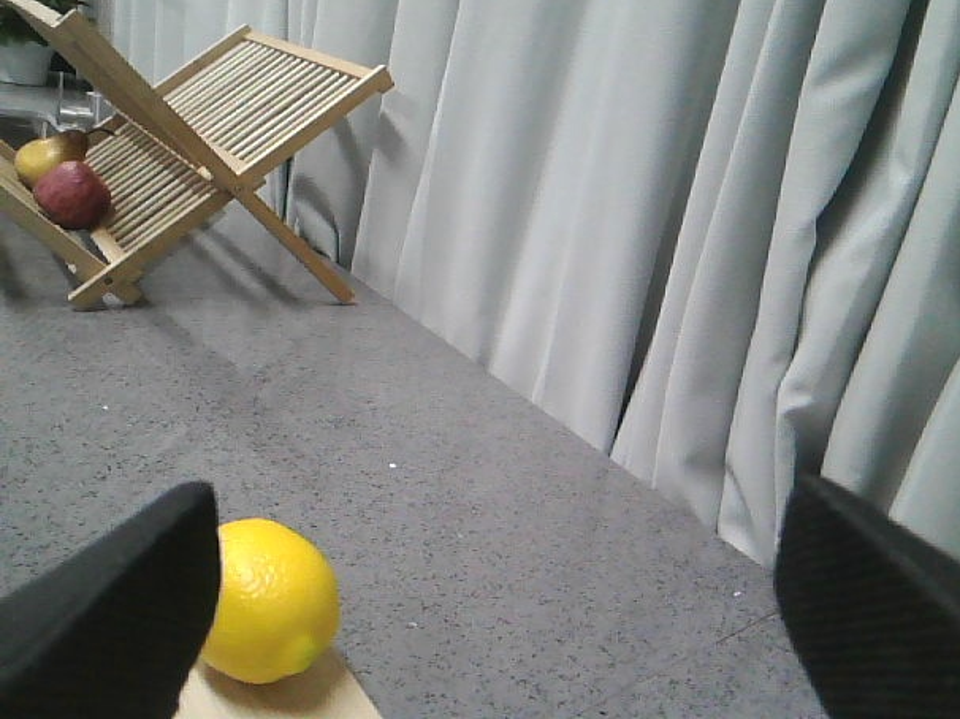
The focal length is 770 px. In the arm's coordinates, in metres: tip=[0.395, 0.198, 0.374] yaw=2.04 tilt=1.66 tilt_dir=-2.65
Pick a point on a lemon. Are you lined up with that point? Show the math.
Lemon: at (279, 607)
Going straight down, the gripper lands: below the image
Offset right in the image ~ -0.066 m
Offset up in the image ~ 0.188 m
Image right, in the arm's axes = (cos(yaw), sin(yaw)) = (cos(2.04), sin(2.04)) = (-0.452, 0.892)
Image up, in the arm's axes = (-sin(yaw), cos(yaw)) = (-0.892, -0.452)
Move = offset right * image right + offset up * image up = -0.066 * (-0.452, 0.892) + 0.188 * (-0.892, -0.452) = (-0.138, -0.144) m
Goal = tip + move = (0.395, 0.198) + (-0.138, -0.144) = (0.257, 0.054) m
Distance to move = sqrt((-0.138)**2 + (-0.144)**2) = 0.199 m
Lined up (within 0.02 m)? 0.199 >= 0.02, so no
